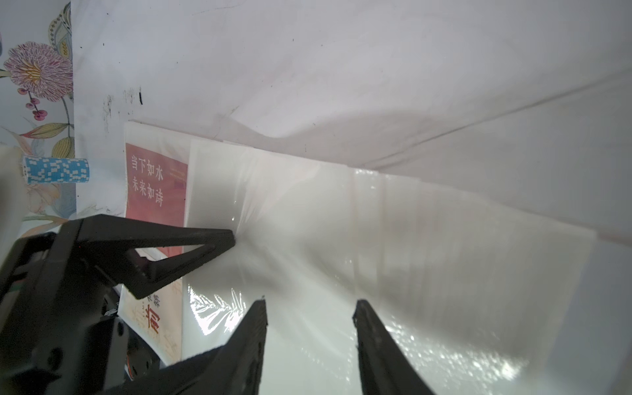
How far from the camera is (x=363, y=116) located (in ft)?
0.38

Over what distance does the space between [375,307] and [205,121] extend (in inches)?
7.10

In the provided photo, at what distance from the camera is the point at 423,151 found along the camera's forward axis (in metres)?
0.10

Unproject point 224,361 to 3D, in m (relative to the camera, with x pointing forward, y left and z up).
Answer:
(0.064, 0.024, -0.047)

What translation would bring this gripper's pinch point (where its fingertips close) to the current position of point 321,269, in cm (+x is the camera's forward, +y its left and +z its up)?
(3.7, -0.7, 0.6)

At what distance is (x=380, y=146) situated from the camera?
0.369ft

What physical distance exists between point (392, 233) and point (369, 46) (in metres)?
0.09

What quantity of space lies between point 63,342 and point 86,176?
399 millimetres

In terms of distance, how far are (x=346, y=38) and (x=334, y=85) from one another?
0.89 inches

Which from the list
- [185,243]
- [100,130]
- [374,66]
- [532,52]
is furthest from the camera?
[100,130]

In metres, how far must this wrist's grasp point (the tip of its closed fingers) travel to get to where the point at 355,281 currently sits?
0.04

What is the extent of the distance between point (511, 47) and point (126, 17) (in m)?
0.37

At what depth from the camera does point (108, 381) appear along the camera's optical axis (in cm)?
11.0

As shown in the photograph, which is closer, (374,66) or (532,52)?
(532,52)

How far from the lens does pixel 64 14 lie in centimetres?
41.1

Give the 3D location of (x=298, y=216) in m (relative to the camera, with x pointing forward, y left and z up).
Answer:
(0.134, 0.006, -0.015)

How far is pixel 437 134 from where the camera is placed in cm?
10.0

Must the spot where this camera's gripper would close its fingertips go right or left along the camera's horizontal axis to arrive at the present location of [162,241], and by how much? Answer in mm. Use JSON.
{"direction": "left", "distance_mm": 86}

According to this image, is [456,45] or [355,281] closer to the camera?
[456,45]

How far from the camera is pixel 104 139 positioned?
32.4cm

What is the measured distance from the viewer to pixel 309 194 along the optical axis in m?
0.13

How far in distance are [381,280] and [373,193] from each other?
4.3 centimetres

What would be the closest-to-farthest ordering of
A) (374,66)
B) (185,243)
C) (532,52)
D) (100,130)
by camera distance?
(532,52), (374,66), (185,243), (100,130)

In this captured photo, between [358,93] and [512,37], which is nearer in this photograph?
[512,37]

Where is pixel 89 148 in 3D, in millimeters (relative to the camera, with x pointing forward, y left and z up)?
(368, 367, 63)

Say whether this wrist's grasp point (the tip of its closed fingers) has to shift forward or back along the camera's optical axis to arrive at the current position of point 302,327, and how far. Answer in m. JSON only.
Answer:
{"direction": "forward", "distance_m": 0.049}

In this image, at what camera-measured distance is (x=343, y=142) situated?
122 millimetres
